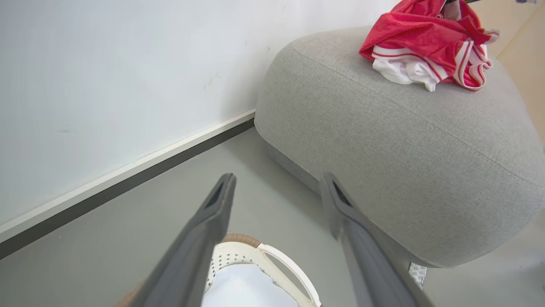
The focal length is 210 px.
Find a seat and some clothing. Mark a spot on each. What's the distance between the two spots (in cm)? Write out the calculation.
Seat: pixel (382, 140), depth ≈ 35.2 cm
Clothing: pixel (421, 38), depth ≈ 30.3 cm
Offset in the image plane ≈ 15.5 cm
Depth offset = 35.2 - 30.3 = 4.9 cm
Distance = sqrt(offset in the image plane^2 + depth offset^2) = sqrt(15.5^2 + 4.9^2) = 16.3 cm
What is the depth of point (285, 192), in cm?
57.6
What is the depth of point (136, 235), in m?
0.420
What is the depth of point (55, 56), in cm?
25.9
